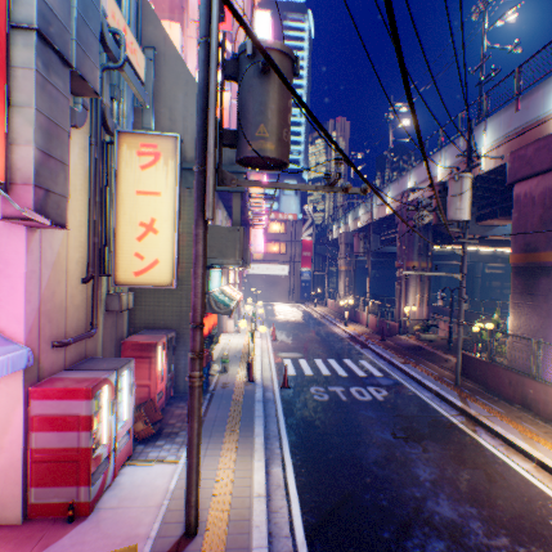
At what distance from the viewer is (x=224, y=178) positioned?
6.19m

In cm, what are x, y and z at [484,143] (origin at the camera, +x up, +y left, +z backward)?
(643, -1024, -1951)

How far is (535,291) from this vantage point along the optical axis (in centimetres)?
1427

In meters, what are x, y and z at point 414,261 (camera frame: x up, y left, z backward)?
(0.89, -9.40, -26.91)

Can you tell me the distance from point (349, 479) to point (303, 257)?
53267mm

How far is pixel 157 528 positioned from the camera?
20.9ft

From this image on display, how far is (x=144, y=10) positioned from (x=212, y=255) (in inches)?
302

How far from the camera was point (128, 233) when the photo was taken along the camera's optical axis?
939cm

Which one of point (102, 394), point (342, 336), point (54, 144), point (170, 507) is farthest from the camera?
point (342, 336)

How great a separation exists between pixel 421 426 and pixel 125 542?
818 cm

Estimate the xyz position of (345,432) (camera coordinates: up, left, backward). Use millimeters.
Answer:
(-4214, -1888, -10724)

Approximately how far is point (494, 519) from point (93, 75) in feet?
34.5

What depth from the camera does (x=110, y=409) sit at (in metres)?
7.59

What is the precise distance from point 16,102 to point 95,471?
5.66 meters

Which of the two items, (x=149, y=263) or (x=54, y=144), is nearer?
(x=54, y=144)

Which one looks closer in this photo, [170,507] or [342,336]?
[170,507]

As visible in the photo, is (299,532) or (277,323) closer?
(299,532)

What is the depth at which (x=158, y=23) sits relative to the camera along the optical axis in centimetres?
1325

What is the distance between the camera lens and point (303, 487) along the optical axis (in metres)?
7.96

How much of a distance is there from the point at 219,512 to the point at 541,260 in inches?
530

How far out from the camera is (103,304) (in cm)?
969

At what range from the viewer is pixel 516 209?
51.2 ft

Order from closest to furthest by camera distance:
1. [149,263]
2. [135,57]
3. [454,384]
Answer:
1. [149,263]
2. [135,57]
3. [454,384]
